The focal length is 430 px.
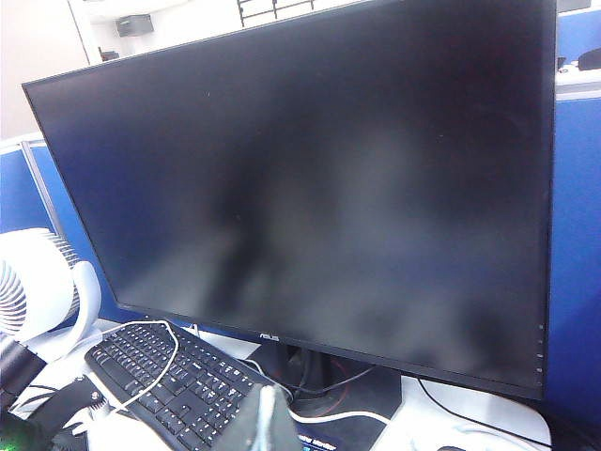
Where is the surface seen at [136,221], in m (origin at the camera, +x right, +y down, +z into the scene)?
(-0.195, -0.003, 0.494)

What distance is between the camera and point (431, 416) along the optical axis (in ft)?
1.649

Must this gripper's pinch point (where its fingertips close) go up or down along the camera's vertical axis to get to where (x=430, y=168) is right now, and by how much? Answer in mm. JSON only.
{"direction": "up", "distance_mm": 78}

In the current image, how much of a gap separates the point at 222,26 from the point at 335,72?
194.24 inches

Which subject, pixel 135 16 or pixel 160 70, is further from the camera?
pixel 135 16

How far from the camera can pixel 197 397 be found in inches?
21.06

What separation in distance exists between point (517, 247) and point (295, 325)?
236mm

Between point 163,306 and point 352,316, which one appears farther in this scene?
point 163,306

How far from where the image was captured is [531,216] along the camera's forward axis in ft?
0.977

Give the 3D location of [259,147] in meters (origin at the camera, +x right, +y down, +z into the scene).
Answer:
(-0.040, -0.067, 0.371)

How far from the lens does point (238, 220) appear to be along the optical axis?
422mm

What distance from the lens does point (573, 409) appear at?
1.630 feet

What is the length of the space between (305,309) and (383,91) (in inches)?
9.11

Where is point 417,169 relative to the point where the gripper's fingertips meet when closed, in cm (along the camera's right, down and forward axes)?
(9.2, -7.8, 22.2)

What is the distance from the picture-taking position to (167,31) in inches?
195.15

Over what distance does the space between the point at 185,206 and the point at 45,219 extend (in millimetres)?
436

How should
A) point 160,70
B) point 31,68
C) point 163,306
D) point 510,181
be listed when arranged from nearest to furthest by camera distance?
point 510,181 < point 160,70 < point 163,306 < point 31,68

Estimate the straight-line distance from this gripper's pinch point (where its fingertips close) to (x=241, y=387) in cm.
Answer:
48.3

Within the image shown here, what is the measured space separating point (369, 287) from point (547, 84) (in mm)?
211

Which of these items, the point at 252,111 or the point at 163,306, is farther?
the point at 163,306

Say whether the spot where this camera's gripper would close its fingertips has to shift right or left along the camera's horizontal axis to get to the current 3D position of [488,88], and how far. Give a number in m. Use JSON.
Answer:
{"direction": "right", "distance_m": 0.126}

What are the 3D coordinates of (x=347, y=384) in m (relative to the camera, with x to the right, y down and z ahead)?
(0.053, 0.202, 0.538)

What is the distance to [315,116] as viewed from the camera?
13.18 inches

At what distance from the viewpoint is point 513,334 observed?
344mm

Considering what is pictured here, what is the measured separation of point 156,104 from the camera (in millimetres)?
401

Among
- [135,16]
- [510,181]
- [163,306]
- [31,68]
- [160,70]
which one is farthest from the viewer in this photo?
[135,16]

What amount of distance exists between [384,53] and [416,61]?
0.022 m
